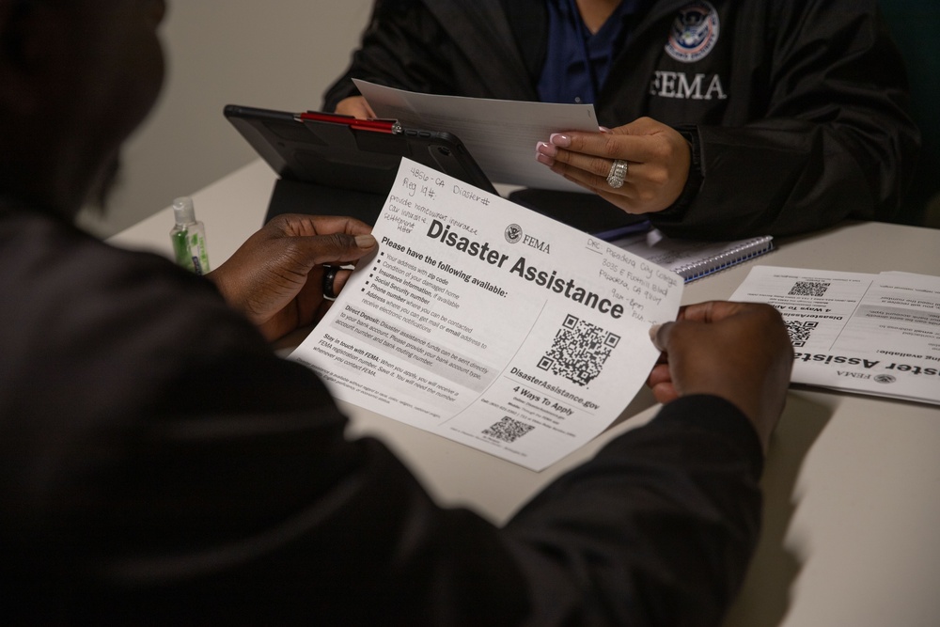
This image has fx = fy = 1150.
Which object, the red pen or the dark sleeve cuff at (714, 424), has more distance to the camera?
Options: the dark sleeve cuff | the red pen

the red pen

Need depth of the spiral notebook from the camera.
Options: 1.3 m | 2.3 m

1.3 m

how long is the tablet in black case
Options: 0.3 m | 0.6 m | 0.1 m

0.3 m

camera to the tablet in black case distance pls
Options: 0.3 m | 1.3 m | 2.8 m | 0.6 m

1.3 m

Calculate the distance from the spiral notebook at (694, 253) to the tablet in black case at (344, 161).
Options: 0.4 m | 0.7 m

0.4 m

